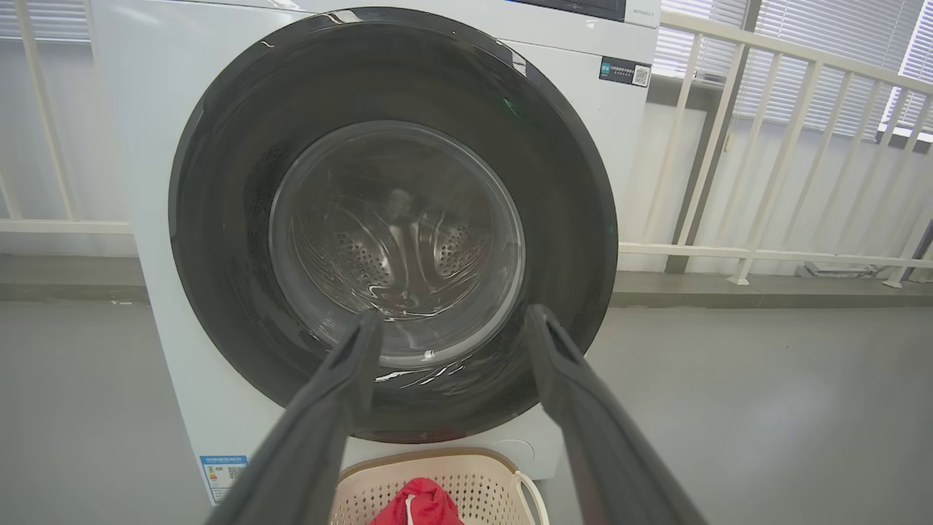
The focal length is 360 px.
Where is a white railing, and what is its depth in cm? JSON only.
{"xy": [821, 60], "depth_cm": 140.0}
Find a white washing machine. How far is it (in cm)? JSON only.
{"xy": [377, 154], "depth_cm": 42.1}
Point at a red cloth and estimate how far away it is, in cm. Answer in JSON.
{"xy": [432, 504], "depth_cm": 42.0}
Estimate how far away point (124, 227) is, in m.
1.227
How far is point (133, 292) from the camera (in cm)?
121.4
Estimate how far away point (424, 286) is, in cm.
52.6
